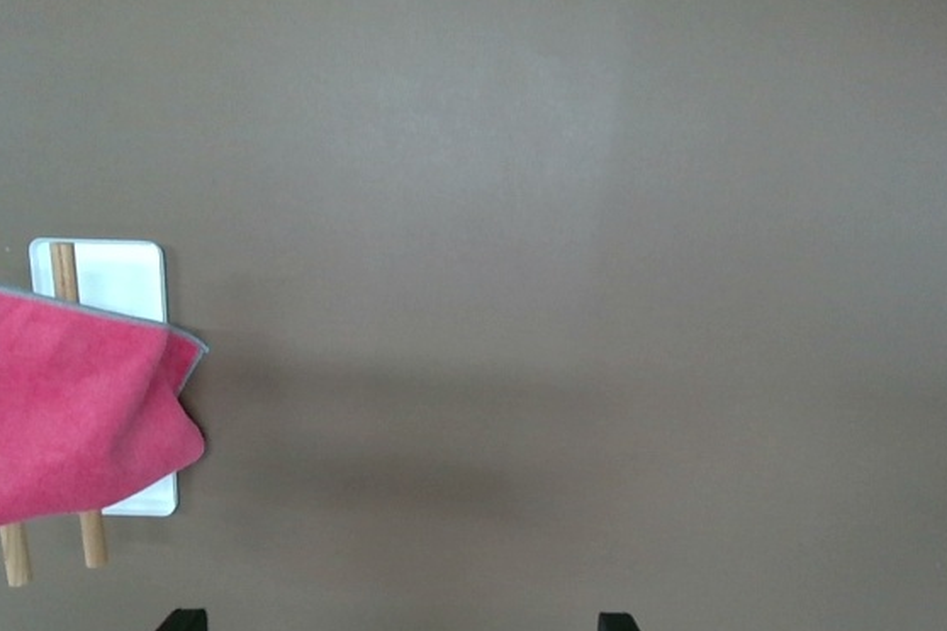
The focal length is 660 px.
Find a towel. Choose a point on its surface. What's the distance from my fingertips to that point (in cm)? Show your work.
Where the fingertips would meet: at (407, 620), depth ≈ 16.4 cm
Towel: at (41, 407), depth ≈ 44.4 cm
Forward = object depth - fingertip depth = 44.4 - 16.4 = 28.0 cm
Right of the fingertips ≈ -26.7 cm
Down from the fingertips ≈ -3.8 cm
Total distance = sqrt(forward^2 + right^2 + down^2) = sqrt(28.0^2 + (-26.7)^2 + (-3.8)^2) = 38.9 cm
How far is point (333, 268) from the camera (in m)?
0.543
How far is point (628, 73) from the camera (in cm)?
50.9
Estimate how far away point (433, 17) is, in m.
0.500
